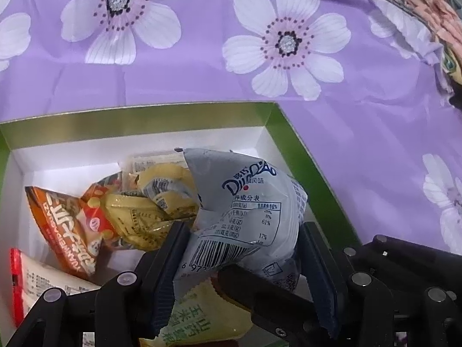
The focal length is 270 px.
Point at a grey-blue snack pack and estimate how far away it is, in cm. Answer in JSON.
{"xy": [248, 205], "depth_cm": 10.5}
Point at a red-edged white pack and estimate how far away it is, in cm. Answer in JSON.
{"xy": [40, 279], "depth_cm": 12.0}
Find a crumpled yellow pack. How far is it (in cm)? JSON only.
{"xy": [144, 214], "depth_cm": 16.3}
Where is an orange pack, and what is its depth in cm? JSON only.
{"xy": [66, 227], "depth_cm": 14.6}
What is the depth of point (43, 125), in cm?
17.2
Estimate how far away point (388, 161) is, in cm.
36.2
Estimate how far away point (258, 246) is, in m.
0.098
